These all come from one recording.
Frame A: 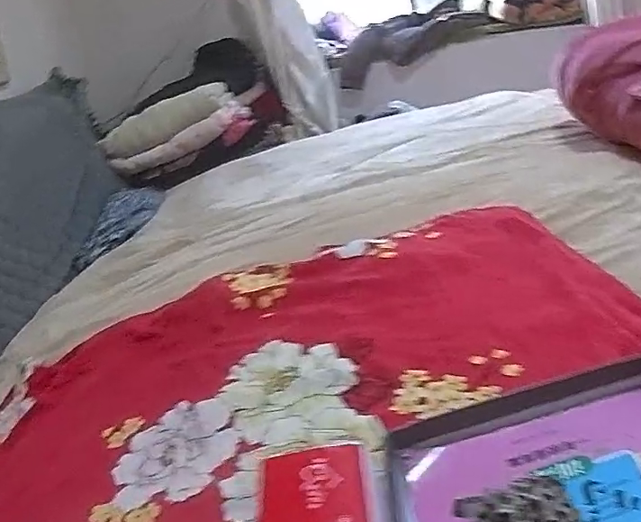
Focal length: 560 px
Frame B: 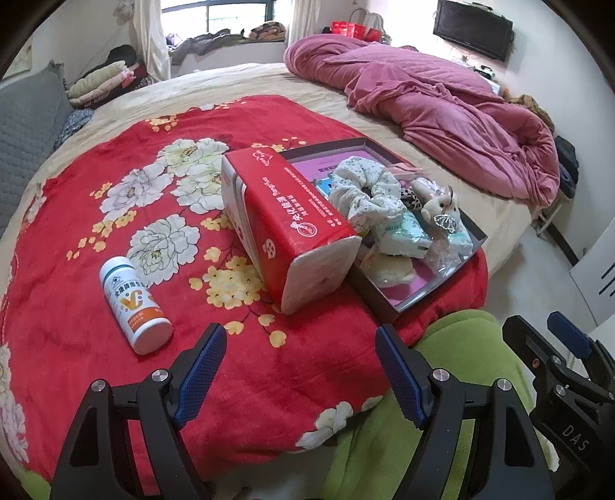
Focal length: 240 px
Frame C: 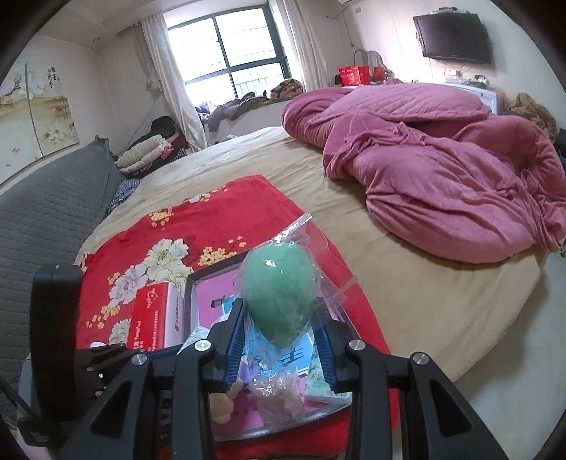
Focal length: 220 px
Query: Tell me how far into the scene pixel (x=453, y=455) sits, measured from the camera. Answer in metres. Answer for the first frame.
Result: 0.382 m.
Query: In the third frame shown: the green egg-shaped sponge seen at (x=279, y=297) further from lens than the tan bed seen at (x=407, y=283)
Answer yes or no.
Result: No.
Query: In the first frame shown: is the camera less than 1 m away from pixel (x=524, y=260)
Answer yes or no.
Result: Yes.
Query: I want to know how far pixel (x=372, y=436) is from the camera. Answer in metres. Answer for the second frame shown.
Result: 0.201 m.
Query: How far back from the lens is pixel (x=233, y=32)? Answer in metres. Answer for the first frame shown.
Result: 2.760 m.
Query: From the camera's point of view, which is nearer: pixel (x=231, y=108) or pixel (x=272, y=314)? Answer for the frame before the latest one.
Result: Pixel (x=272, y=314).
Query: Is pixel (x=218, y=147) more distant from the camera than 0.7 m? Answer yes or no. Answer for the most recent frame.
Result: Yes.
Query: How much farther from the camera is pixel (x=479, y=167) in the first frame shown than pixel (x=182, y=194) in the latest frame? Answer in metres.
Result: 0.190 m.
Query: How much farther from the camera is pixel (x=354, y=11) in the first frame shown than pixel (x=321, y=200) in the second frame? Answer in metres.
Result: 3.095 m.
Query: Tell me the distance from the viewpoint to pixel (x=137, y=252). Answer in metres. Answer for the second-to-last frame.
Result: 0.258 m.
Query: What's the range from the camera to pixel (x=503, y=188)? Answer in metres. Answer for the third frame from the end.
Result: 0.901 m.
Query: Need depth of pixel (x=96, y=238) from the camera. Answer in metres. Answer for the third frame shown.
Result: 0.818 m.
